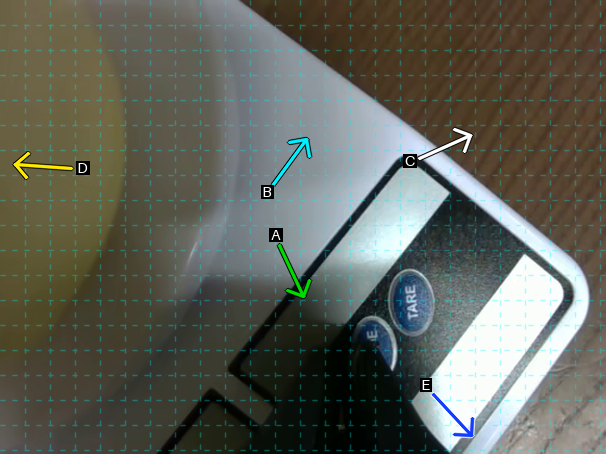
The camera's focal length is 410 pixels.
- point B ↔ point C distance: 5.2 cm
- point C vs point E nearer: point E
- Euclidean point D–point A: 6.5 cm
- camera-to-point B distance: 10.2 cm
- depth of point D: 8.8 cm
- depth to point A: 9.8 cm
